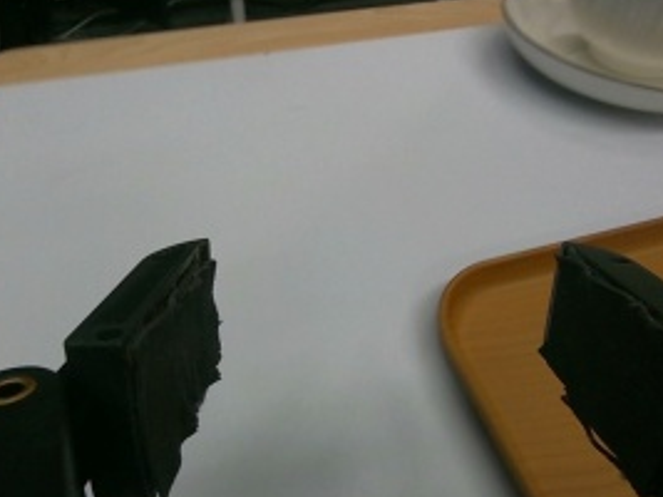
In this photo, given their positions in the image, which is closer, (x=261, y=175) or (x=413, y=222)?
(x=413, y=222)

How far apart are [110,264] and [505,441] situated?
179 millimetres

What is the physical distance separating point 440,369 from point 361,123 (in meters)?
0.170

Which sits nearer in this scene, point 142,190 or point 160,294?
point 160,294

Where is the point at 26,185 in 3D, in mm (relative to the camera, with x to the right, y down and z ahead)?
(-158, -33, 278)

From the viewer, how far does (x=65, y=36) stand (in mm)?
1736

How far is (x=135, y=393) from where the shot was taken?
0.069 meters

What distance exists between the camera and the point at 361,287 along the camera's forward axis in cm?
23.5

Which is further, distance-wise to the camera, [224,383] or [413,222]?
[413,222]

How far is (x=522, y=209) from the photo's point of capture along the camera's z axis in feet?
0.894

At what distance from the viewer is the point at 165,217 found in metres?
0.264

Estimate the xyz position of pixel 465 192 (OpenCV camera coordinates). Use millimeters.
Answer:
(70, -29, 281)

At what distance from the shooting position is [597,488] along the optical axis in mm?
173

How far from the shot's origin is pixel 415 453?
0.601ft

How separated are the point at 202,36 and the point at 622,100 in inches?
12.32

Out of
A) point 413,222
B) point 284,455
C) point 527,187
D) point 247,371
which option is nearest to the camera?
point 284,455

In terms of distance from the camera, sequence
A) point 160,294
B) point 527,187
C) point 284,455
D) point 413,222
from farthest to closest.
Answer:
1. point 527,187
2. point 413,222
3. point 284,455
4. point 160,294

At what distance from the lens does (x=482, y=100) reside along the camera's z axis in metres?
0.344

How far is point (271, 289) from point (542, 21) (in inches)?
11.63

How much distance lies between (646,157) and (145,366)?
31.9cm

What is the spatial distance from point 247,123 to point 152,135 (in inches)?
2.14

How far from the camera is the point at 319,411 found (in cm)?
19.4

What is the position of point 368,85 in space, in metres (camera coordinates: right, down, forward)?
(0.024, -0.106, 0.354)
